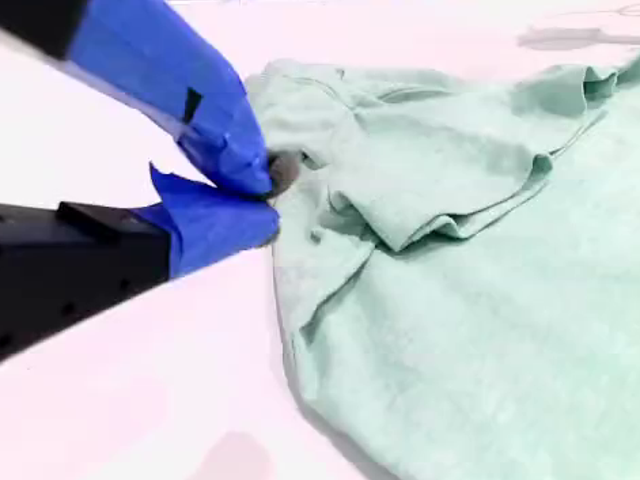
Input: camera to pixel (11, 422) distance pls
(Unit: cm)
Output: ~6.2 centimetres.
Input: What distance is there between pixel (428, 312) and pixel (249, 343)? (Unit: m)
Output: ~0.022 metres.
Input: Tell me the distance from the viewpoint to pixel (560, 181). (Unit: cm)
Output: ~7.8 centimetres.
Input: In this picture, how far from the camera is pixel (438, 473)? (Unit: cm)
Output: ~4.7 centimetres.
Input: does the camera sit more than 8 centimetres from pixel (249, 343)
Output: No.
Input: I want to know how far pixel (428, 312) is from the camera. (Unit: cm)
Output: ~6.3 centimetres.
